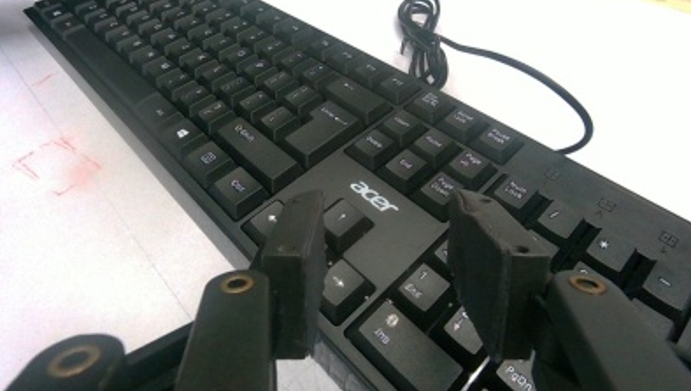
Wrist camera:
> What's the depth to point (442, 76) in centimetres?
about 21.0 cm
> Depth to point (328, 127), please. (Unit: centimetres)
about 17.9 cm
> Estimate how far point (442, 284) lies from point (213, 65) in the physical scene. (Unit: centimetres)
about 17.6 cm
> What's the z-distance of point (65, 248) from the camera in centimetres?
about 16.9 cm
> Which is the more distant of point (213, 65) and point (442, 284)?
point (213, 65)
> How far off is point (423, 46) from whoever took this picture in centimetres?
about 23.7 cm
